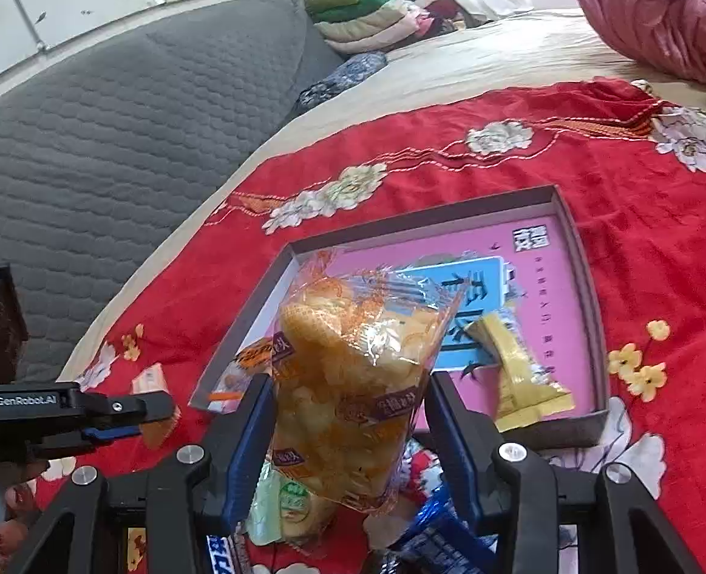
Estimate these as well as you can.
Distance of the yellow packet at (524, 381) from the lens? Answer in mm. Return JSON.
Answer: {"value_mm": 164}
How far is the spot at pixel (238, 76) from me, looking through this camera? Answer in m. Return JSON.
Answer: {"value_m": 1.074}
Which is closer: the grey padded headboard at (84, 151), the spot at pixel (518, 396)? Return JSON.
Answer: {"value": "spot at pixel (518, 396)"}
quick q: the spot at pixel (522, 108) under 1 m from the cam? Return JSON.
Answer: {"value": true}
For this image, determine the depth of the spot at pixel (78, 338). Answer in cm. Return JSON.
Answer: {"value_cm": 58.6}
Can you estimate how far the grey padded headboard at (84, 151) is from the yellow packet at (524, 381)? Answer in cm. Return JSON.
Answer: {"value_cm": 91.6}
